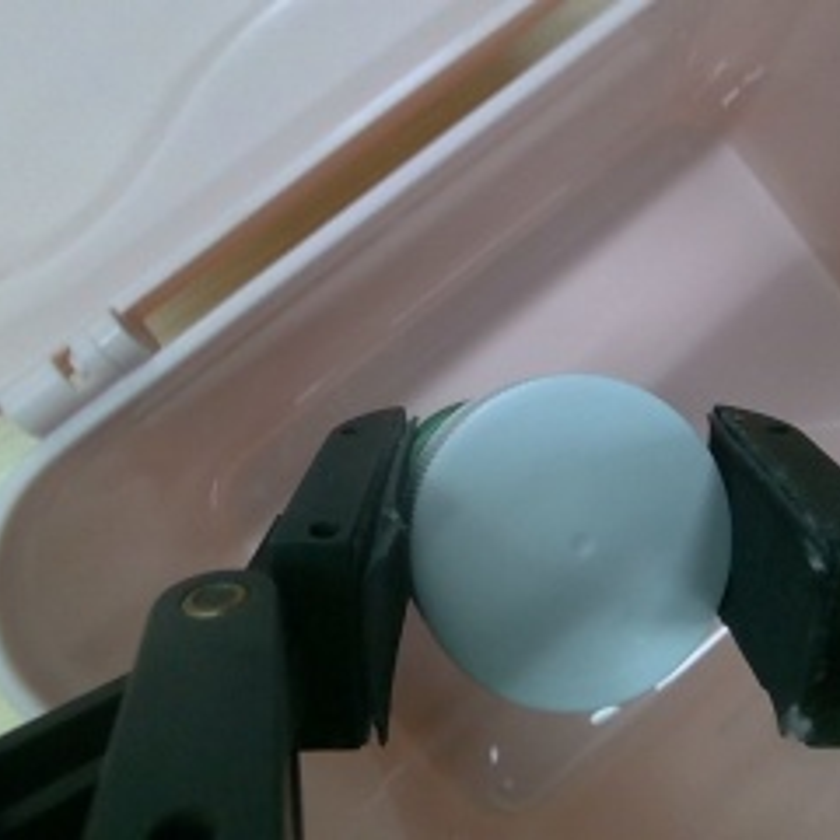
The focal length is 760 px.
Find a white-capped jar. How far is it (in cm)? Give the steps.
Location: (568, 533)
Opposite edges: (570, 376), (570, 712)
Size in pixels = 712 - 376 = 336 px
Actual size ≈ 3.4 cm
Distance = focal length × actual size / size in pixels = 760 × 3.4 / 336 = 7.7 cm
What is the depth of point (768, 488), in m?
0.079
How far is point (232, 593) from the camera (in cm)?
6.8
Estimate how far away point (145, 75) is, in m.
0.141
